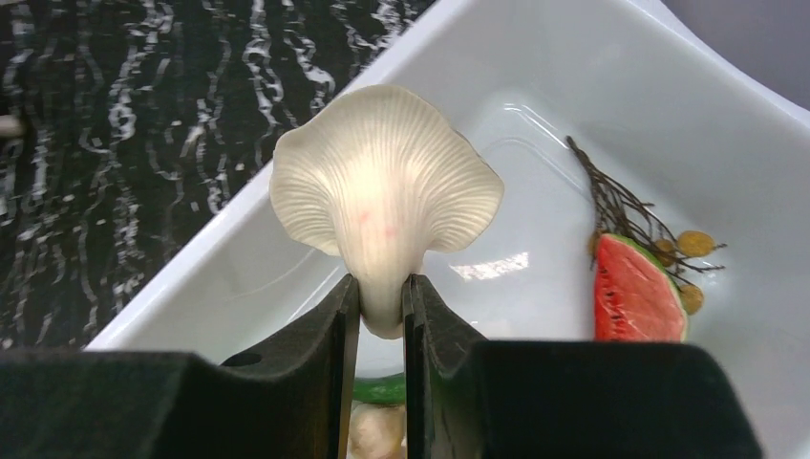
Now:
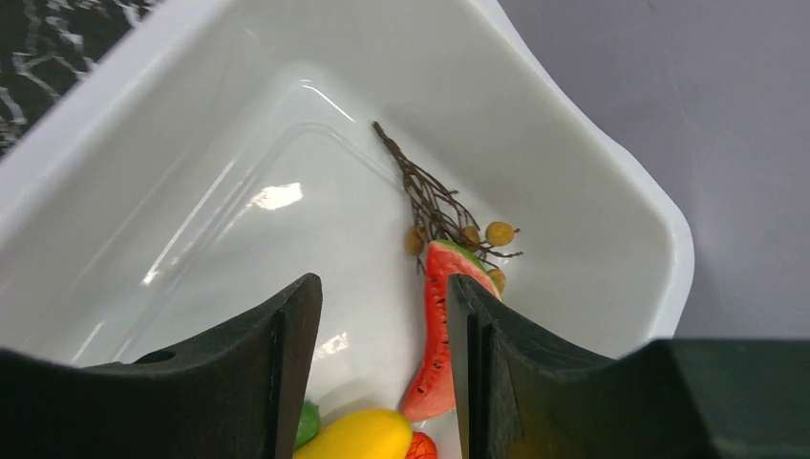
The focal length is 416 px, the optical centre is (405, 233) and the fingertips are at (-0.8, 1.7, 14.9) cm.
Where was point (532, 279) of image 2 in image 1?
[740, 301]
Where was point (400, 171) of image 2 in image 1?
[589, 179]
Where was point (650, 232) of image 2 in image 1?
out of view
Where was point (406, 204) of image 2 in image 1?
[592, 210]
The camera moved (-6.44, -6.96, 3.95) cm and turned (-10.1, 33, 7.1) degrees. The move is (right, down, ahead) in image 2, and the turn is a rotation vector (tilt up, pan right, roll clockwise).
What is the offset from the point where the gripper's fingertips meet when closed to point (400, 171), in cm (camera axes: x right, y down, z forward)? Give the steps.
Match in image 1: (589, 179)
Lens distortion: small
Without the rotation = (589, 179) rotated by (10.1, -33, -7.1) degrees = (328, 100)
Disparity in x = 328 - 400 = -72 px
Pixels from centre = 328 - 405 = -77 px
Depth = (focal length * move right - pixels from centre * move ahead) / disparity = (416 * (-6.44) - (-77) * 3.95) / (-72) = (-2679.04 - (-304.15)) / (-72) = -2374.89 / (-72) = 33.0 cm
Right of the camera = (x - centre x) * depth / focal length = (400 - 405) * 33.0 / 416 = -0.4 cm
Down from the camera = (y - centre y) * depth / focal length = (171 - 233) * 33.0 / 416 = -4.9 cm
From the fingertips = (right, down, depth) - fingertips = (-0.4, -4.9, 33.0) - (-0.8, 1.7, 14.9) = (0.4, -6.6, 18.1) cm
Between the fingers? no
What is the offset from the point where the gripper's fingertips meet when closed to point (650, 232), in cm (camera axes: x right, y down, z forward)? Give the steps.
Match in image 1: out of view, so can't triangulate
Estimated depth: about 27.0 cm
Right of the camera: about 16.1 cm
Down from the camera: about -0.1 cm
From the fingertips = (right, down, depth) - fingertips = (16.1, -0.1, 27.0) - (-0.8, 1.7, 14.9) = (16.9, -1.8, 12.1) cm
Between the fingers? no
